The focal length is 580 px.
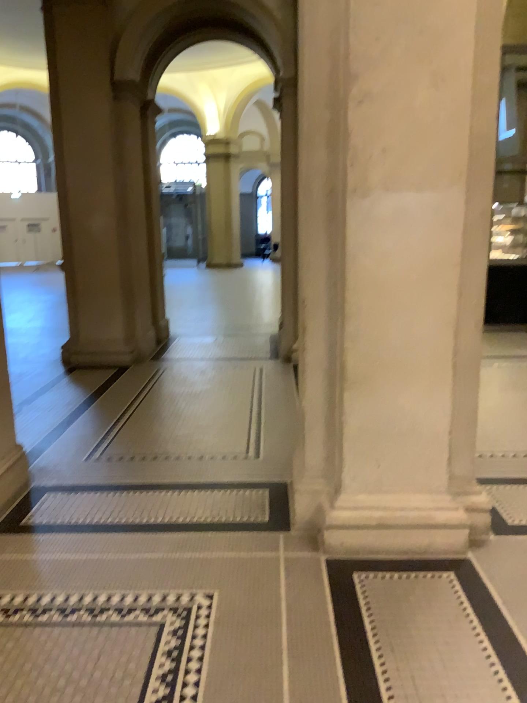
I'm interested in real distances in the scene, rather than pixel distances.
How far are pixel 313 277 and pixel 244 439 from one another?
192 cm

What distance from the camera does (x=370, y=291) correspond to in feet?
9.02

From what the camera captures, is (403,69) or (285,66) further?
(285,66)

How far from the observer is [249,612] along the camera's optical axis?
2.45 metres

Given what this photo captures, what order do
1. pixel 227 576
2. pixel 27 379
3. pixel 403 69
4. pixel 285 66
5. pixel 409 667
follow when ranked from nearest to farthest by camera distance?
pixel 409 667
pixel 403 69
pixel 227 576
pixel 285 66
pixel 27 379

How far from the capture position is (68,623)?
241 cm

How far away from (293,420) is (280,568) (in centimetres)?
198

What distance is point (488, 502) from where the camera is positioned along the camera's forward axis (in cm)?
326

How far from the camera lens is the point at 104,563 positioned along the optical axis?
282cm

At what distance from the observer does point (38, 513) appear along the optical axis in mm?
3307

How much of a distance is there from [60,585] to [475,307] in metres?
2.38

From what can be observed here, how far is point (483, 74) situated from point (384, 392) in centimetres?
152

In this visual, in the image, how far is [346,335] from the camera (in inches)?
110

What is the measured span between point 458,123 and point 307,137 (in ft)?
2.25

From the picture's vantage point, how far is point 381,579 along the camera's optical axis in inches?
105

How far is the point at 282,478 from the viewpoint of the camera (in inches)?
148

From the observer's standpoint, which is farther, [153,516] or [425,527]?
[153,516]

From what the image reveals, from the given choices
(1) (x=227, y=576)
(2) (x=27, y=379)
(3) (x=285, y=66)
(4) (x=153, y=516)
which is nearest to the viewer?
(1) (x=227, y=576)

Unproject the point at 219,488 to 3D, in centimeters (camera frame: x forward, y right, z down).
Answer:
(358, -26, 89)

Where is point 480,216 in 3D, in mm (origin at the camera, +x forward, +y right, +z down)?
(2836, 1058, -615)

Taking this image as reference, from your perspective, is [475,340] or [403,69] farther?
[475,340]

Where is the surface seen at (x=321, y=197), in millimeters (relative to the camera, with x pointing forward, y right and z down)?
(2732, 275, -683)

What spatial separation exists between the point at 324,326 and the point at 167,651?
1.55 meters
